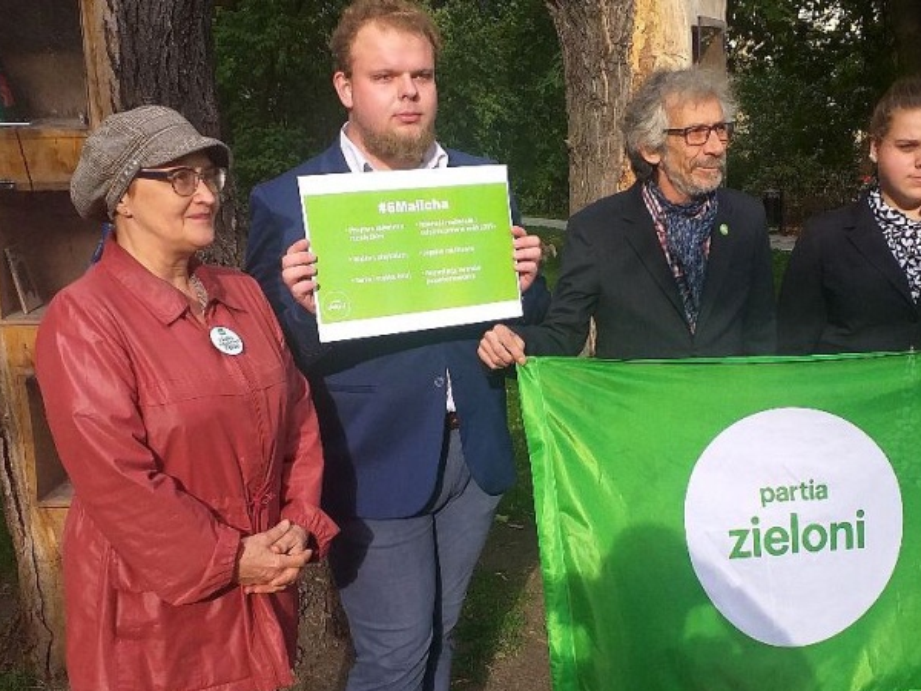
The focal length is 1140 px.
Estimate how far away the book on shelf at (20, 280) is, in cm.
437.9
